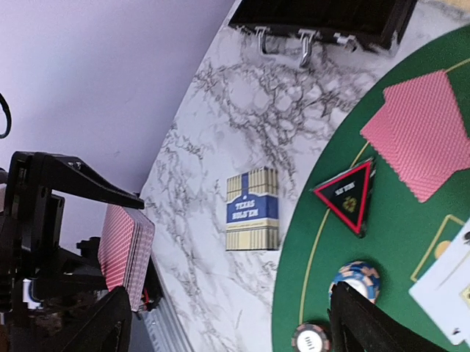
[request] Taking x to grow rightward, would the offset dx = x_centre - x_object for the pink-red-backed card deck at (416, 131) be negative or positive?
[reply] negative
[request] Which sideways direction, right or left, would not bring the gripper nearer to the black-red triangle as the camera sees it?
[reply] left
